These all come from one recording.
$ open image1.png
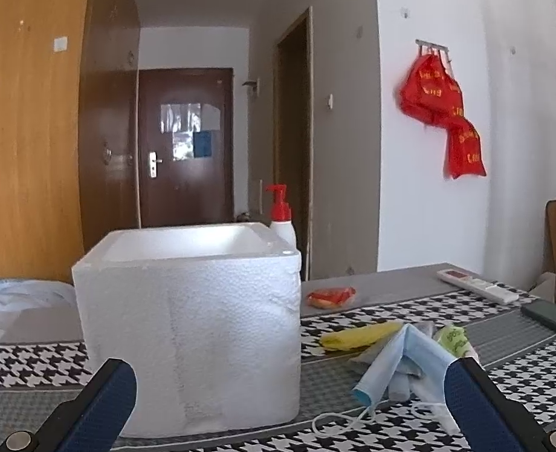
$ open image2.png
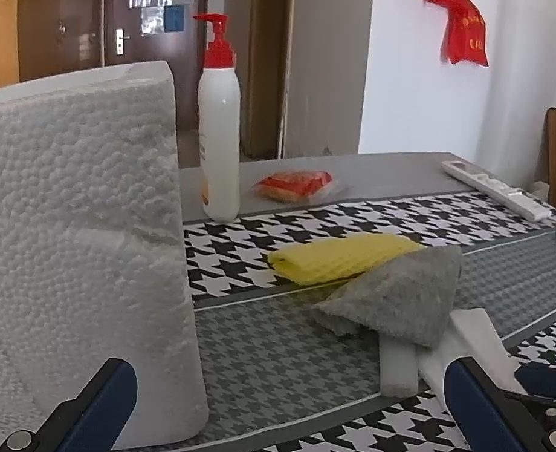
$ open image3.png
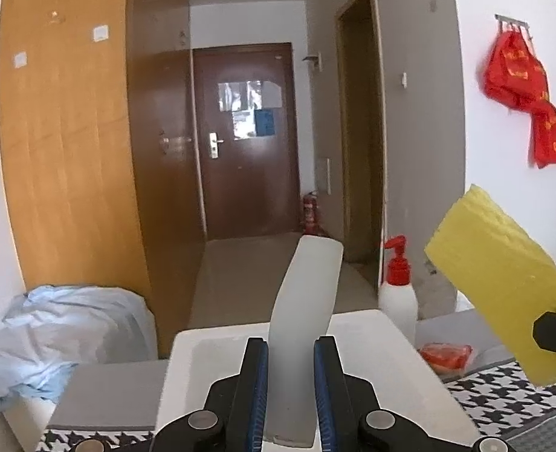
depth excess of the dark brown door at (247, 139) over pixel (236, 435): 12.1ft
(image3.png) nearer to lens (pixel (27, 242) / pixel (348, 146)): pixel (27, 242)
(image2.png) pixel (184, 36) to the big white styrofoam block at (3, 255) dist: 12.4ft
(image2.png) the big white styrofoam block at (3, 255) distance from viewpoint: 0.3ft
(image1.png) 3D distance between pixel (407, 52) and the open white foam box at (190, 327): 5.5ft
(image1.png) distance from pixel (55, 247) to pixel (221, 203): 9.0ft
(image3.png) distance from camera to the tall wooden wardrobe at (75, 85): 3.8ft
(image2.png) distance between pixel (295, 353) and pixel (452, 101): 5.3ft
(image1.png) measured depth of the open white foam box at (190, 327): 0.9ft
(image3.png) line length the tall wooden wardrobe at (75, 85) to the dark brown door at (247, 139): 8.7ft
